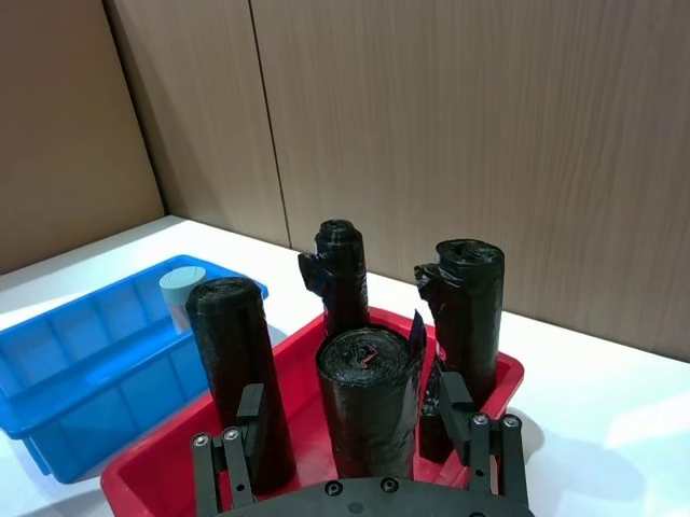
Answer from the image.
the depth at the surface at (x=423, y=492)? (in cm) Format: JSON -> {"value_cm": 11.0}
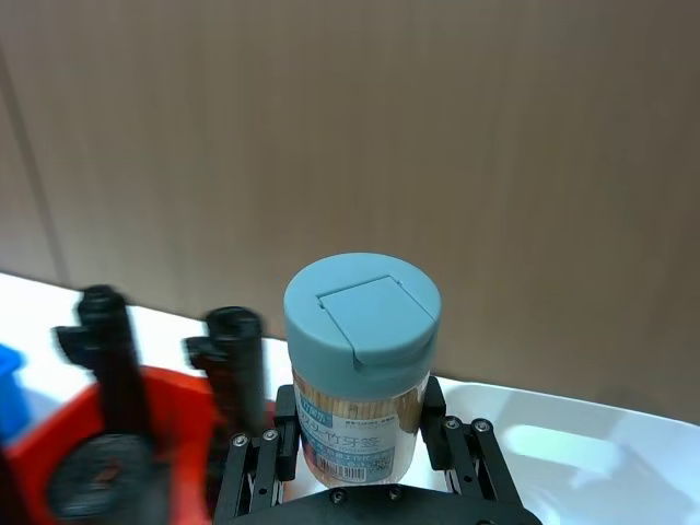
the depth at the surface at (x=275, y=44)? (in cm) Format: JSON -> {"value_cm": 39.3}
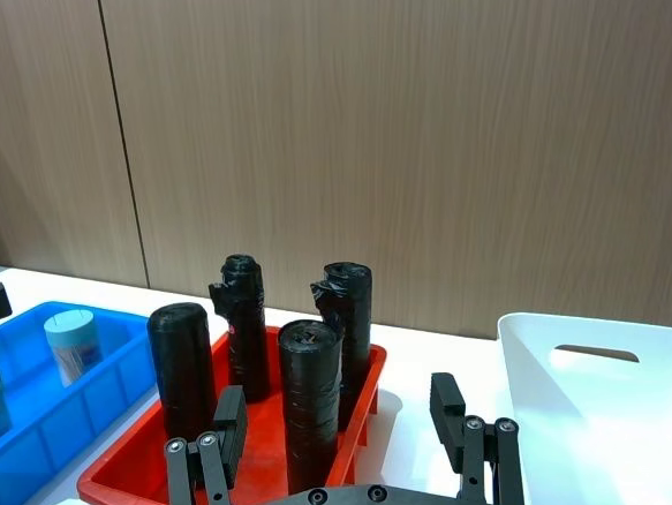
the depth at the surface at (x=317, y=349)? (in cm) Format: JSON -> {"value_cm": 30.0}
